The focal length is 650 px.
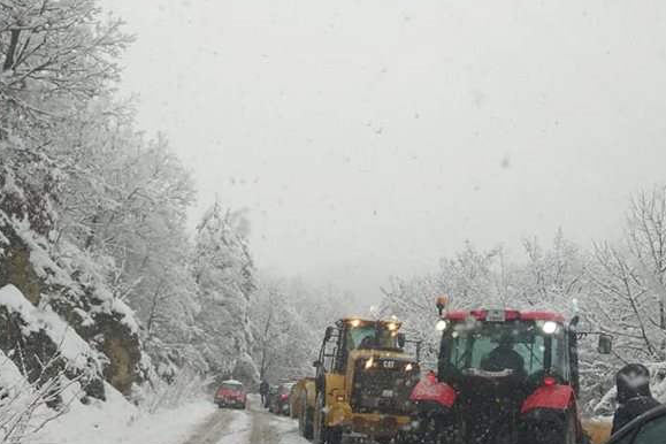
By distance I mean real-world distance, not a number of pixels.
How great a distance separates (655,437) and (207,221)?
45.9 m

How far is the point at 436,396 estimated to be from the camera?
27.2 feet

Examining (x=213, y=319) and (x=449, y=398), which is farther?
(x=213, y=319)

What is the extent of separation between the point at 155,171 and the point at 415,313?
47.4ft

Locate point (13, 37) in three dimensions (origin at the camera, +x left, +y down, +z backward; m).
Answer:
(6.73, -3.89, -13.78)

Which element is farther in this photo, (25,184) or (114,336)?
(114,336)

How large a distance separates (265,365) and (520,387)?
63.7m

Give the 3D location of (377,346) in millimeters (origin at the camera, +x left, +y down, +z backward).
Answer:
(-1074, 2986, -15620)

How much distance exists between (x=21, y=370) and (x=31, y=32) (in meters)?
6.86

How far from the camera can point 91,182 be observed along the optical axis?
761 inches

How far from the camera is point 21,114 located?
1426 cm

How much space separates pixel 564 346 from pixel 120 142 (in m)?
25.5

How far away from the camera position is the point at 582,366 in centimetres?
2055

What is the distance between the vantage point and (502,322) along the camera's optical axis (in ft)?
28.5

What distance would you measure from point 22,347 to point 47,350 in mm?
985

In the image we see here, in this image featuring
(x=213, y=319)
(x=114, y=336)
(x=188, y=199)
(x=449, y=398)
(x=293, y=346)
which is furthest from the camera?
(x=293, y=346)

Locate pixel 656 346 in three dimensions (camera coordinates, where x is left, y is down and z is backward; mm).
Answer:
(-8945, 3454, -18004)

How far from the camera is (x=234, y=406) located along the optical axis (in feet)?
116

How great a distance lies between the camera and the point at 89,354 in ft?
52.0

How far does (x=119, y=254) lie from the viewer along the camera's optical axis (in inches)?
1087

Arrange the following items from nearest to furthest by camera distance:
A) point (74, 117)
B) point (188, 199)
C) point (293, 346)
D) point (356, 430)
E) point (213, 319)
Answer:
point (356, 430), point (74, 117), point (188, 199), point (213, 319), point (293, 346)

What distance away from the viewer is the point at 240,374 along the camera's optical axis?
53449 mm

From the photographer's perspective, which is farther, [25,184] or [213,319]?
[213,319]
